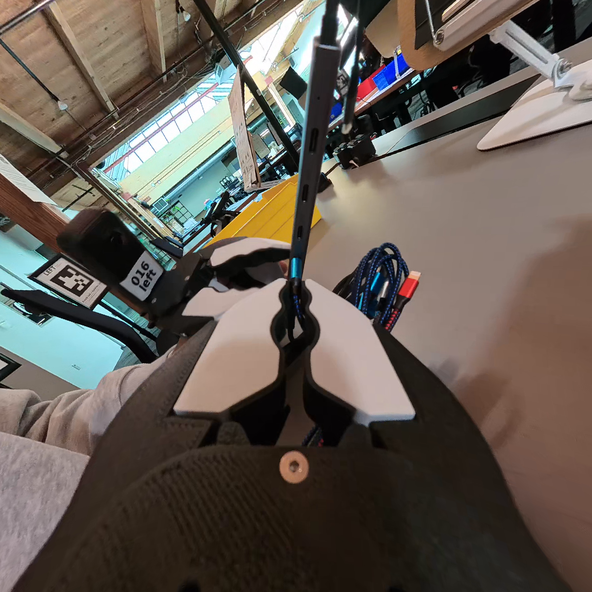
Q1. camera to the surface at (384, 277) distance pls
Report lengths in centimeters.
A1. 15.0 centimeters

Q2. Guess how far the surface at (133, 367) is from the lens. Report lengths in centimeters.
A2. 31.9 centimeters

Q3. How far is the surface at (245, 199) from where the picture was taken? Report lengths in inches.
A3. 74.7 inches

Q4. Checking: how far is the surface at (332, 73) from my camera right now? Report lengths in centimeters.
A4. 7.9 centimeters

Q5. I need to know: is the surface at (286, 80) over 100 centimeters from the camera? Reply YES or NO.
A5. YES

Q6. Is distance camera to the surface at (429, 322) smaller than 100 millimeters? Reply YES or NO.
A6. NO

